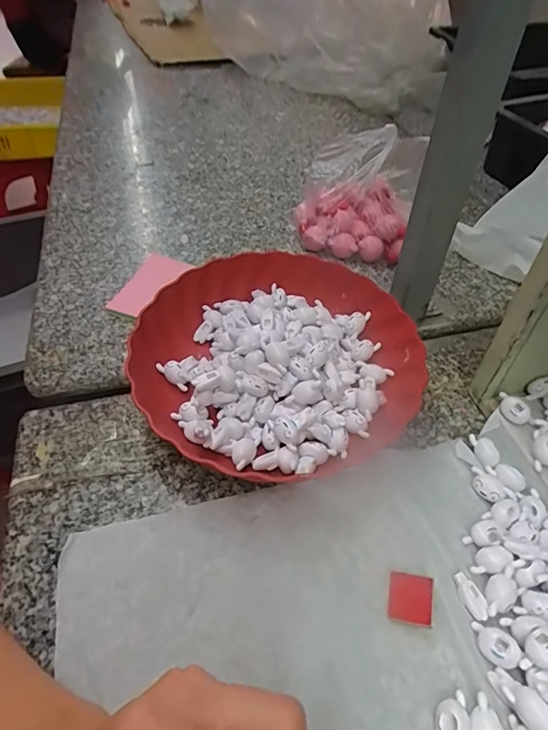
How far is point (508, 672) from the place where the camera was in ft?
0.906

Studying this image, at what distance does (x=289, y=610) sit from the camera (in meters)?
0.302

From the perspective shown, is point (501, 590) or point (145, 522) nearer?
point (501, 590)

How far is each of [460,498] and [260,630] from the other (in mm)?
178

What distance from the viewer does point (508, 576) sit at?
0.304 m

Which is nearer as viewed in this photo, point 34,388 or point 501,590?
point 501,590

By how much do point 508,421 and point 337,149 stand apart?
359 millimetres

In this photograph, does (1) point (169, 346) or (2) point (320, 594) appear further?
(1) point (169, 346)

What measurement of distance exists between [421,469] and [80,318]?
36.1 centimetres

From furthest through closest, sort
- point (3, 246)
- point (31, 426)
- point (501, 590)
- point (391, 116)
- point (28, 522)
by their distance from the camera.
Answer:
1. point (391, 116)
2. point (3, 246)
3. point (31, 426)
4. point (28, 522)
5. point (501, 590)

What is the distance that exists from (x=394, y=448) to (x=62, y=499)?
26.4 centimetres

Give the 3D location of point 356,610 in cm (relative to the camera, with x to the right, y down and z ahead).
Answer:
(5.4, 16.1, 30.2)

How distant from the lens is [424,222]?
1.281 ft

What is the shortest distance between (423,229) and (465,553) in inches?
10.15

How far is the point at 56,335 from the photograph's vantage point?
45.5cm

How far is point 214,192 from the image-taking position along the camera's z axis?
0.669 m

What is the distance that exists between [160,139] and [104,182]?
162mm

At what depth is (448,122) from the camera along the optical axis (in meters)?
0.333

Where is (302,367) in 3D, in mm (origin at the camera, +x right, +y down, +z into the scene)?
(24, 2, 383)

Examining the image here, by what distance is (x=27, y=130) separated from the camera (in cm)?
132.7

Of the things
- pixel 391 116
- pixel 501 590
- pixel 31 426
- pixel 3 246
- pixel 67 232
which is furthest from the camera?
pixel 391 116

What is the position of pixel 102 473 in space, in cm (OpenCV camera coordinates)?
(-13.5, 8.6, 36.5)

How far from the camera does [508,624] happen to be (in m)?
0.292
